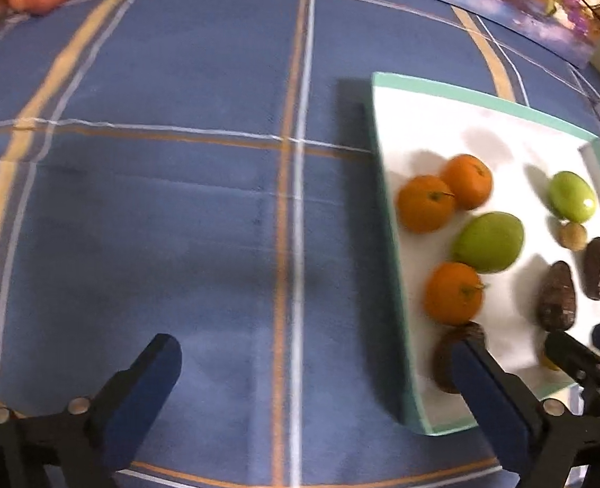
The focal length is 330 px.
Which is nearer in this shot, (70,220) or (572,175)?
(70,220)

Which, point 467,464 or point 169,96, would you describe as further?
point 169,96

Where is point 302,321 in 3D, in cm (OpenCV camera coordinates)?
(0.1, 4.2, 17.1)

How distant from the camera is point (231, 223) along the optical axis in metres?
0.18

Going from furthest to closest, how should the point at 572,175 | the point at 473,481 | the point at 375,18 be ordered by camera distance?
1. the point at 375,18
2. the point at 572,175
3. the point at 473,481

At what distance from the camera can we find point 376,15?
0.898ft

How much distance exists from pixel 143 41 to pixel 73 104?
0.09 metres

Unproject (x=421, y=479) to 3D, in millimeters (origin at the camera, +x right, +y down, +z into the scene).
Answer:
(70, 139, 144)

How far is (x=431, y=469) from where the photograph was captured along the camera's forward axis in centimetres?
14.7

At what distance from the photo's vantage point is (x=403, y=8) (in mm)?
290

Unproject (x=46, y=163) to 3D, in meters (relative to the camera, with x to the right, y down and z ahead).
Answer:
(-0.186, -0.058, 0.180)

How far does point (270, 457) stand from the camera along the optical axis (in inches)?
5.65

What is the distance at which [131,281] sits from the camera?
0.544 feet

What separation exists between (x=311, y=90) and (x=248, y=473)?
0.25 m

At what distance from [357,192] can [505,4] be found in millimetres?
412

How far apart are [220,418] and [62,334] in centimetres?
10.5

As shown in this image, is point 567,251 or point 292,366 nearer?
point 292,366

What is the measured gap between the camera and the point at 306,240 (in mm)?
187

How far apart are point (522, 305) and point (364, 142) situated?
16.3 cm

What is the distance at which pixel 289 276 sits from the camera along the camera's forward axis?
17.9 centimetres

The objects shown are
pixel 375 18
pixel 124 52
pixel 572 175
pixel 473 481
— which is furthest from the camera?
pixel 375 18

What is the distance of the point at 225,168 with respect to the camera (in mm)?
196

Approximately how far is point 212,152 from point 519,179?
0.24 m
